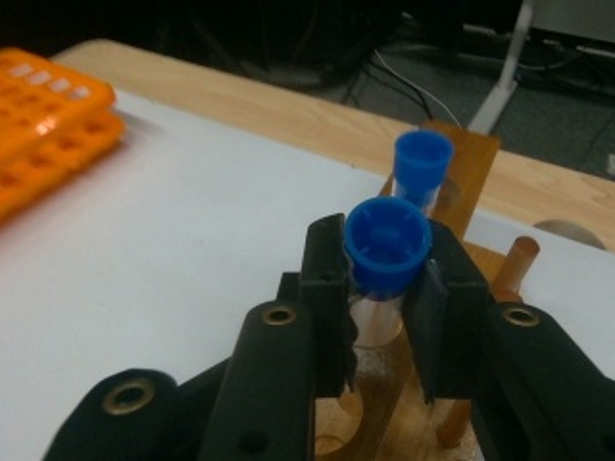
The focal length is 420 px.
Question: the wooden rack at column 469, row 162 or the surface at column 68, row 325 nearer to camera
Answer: wooden rack at column 469, row 162

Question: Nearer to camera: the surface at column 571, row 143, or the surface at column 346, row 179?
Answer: surface at column 346, row 179

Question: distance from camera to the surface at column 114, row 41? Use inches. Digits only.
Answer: 51

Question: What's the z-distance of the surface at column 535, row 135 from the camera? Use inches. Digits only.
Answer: 52

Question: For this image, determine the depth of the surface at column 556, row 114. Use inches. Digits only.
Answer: 55

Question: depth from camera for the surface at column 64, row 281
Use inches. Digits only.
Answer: 10

